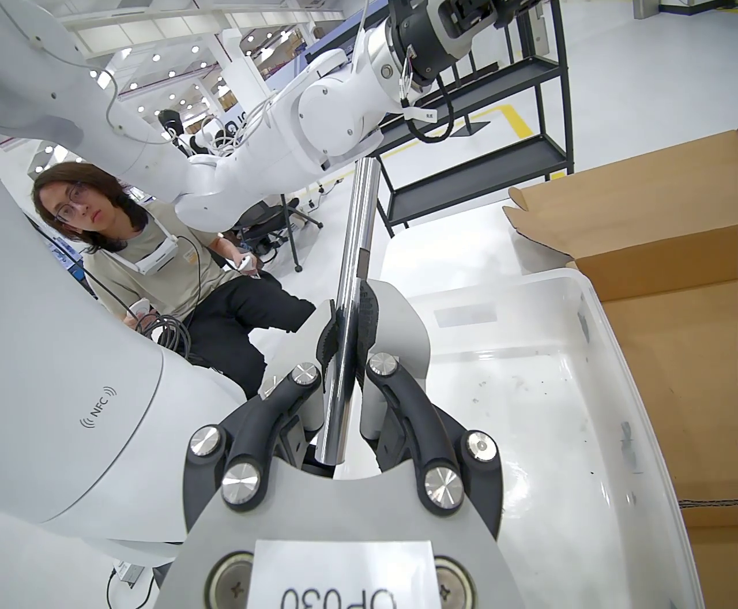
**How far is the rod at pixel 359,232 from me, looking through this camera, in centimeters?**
12.4 centimeters

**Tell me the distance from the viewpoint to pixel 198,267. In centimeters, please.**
93.3 centimeters

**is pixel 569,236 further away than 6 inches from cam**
yes

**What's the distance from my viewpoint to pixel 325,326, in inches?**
4.3 inches

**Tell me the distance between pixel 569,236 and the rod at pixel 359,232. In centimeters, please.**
31.4 centimeters

